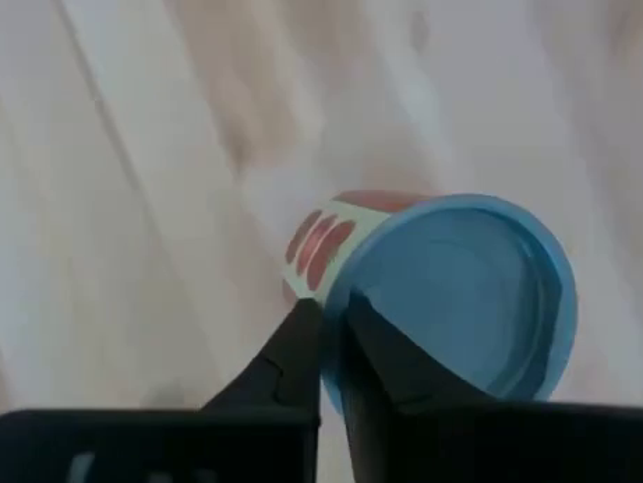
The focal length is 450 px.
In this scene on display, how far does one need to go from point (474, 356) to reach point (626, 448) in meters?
0.092

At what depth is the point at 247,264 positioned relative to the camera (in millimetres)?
206

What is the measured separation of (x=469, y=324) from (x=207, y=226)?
0.406ft

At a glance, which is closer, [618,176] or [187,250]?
[187,250]

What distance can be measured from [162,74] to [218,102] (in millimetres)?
29

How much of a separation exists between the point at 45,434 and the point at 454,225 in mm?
105

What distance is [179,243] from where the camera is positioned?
0.664 ft

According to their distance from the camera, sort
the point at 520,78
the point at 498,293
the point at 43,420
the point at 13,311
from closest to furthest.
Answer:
the point at 43,420, the point at 498,293, the point at 13,311, the point at 520,78

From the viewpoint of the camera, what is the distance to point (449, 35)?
0.711 feet

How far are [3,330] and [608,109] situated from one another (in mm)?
298

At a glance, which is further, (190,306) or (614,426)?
(190,306)

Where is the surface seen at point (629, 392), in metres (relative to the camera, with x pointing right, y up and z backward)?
(0.143, -0.070, -0.223)

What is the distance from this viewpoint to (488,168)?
21.8 cm

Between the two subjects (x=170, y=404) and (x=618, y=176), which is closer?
(x=170, y=404)

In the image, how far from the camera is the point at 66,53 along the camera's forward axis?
19.8cm

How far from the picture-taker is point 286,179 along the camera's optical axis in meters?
0.208

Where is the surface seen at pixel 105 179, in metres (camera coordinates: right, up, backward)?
(-0.098, 0.028, -0.199)

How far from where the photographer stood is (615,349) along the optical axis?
8.78 inches

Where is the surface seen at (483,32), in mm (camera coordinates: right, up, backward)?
(75, 97, -218)

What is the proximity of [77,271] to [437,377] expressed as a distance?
182 millimetres

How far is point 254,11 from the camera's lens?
207 mm

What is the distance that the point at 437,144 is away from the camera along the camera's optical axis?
0.707 feet

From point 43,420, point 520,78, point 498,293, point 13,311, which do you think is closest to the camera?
point 43,420
